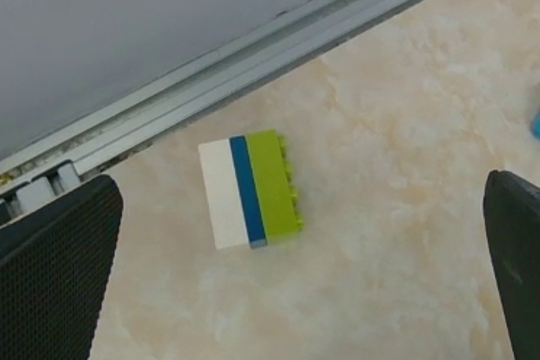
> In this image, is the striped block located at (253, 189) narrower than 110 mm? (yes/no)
yes
